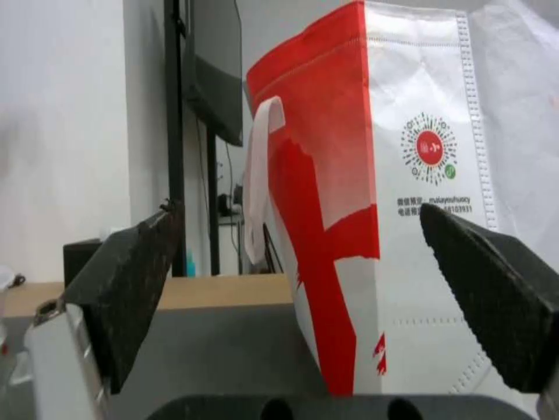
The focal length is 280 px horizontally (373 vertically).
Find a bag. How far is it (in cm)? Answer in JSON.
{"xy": [371, 136], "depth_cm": 22.5}
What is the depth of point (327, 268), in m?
0.24
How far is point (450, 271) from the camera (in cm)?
10.6
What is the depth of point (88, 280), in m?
0.08
